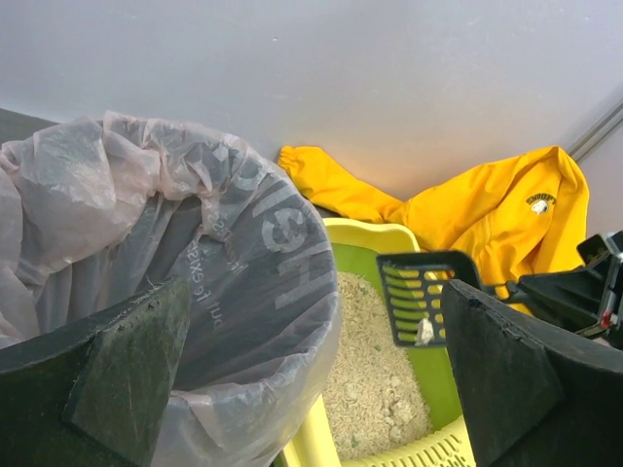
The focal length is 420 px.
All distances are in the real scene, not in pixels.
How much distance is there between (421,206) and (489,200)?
0.13 metres

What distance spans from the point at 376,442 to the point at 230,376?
0.31m

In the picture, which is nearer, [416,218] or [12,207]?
[12,207]

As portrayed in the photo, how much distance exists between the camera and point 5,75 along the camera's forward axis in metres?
0.60

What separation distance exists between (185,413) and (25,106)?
63.4cm

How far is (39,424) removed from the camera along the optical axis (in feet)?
0.23

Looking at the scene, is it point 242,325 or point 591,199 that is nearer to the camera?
point 242,325

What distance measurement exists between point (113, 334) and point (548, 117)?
3.100ft

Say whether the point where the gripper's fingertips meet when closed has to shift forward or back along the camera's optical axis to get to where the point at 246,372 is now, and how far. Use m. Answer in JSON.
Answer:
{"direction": "forward", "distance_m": 0.112}

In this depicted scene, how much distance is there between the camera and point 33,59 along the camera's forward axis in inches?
23.23

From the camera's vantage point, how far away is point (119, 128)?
29.4cm

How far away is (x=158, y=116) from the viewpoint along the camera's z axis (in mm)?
686

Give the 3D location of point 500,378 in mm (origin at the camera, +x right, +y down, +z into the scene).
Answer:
(45, 35, 99)

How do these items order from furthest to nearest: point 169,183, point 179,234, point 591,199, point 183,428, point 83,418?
point 591,199
point 179,234
point 169,183
point 183,428
point 83,418

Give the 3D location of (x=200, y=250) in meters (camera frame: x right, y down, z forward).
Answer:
(-0.092, 0.014, 0.351)

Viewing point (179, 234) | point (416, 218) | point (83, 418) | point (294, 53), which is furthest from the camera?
point (416, 218)

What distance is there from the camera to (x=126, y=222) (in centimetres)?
29.4

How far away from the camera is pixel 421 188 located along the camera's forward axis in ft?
3.02

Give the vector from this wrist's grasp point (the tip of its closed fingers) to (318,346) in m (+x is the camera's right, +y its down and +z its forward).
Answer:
(0.003, 0.049, 0.100)

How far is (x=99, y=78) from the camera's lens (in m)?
0.62

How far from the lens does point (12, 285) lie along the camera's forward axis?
0.744ft

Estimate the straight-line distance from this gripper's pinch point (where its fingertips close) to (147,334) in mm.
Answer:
58

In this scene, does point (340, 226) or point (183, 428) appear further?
point (340, 226)

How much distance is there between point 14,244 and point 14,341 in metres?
0.08

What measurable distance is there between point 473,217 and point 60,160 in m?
0.69

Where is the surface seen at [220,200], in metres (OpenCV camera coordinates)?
(-0.073, -0.026, 0.342)

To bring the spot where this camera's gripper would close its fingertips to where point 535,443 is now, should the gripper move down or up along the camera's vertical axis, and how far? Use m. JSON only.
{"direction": "down", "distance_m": 0.024}
